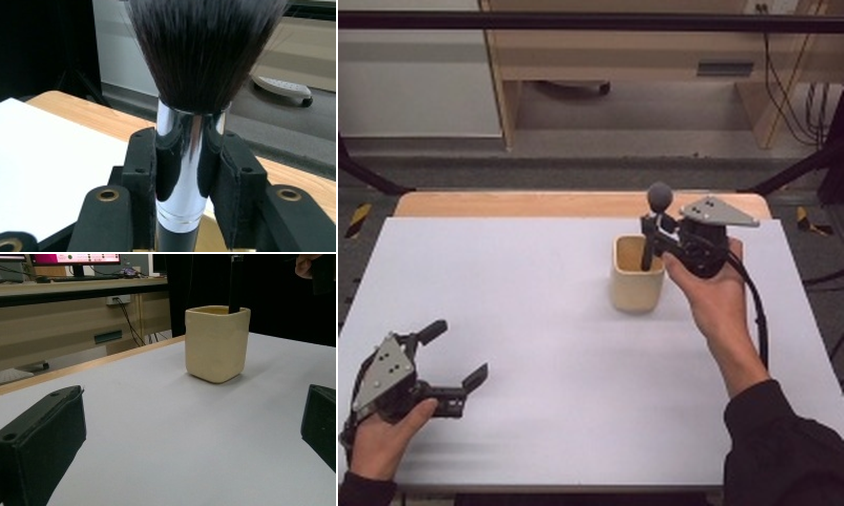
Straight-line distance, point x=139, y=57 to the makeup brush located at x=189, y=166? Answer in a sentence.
The actual distance between point x=139, y=57 and the makeup brush located at x=189, y=166 is close to 1.56 m.
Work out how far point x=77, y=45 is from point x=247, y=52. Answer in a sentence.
Measured point to point, point x=77, y=45 and point x=247, y=52 are 1.57 m apart.
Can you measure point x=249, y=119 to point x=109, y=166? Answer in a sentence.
The segment joining point x=249, y=119 and point x=109, y=166 has a length of 1.32 m.
